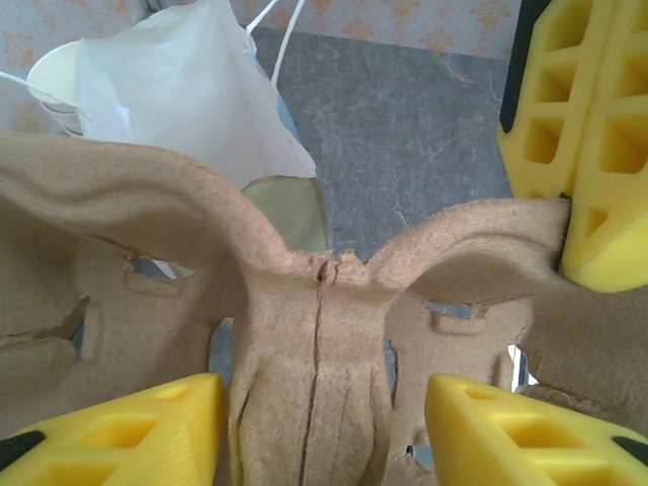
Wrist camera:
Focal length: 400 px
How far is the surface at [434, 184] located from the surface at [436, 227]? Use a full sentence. The segment joining the surface at [434, 184] and the surface at [436, 227] has a length of 48.3cm.
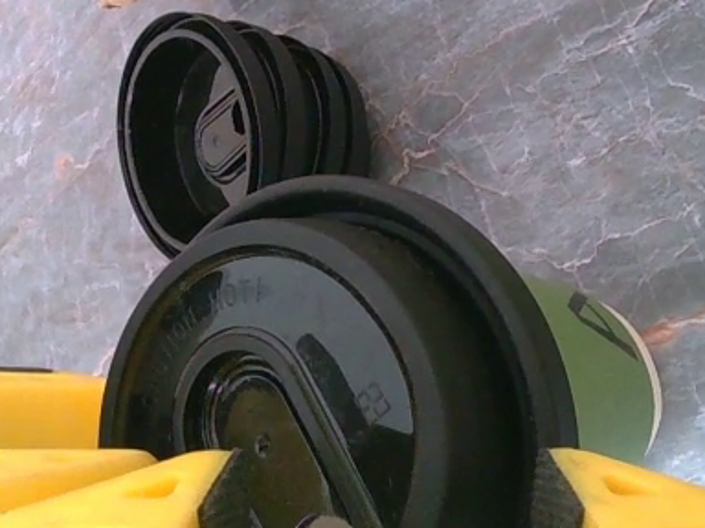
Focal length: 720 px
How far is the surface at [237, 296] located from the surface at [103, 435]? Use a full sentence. The segment joining the surface at [237, 296] and the surface at [103, 435] has a length of 4.7cm.
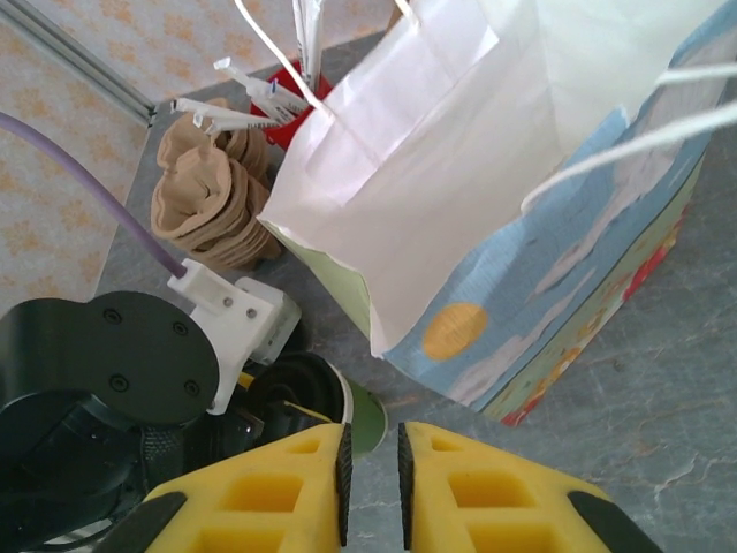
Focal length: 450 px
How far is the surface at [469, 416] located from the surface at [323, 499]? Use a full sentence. The segment joining the surface at [469, 416] and the surface at [323, 499] has a length of 36.4cm.
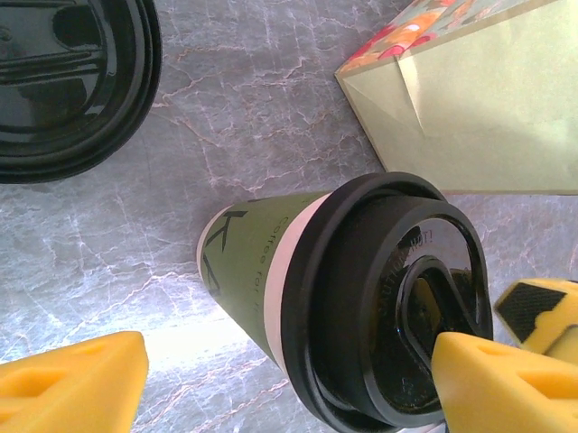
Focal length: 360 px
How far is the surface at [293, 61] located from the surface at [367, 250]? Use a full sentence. The segment joining the surface at [293, 61] and the surface at [367, 250] has a length of 16.5cm.
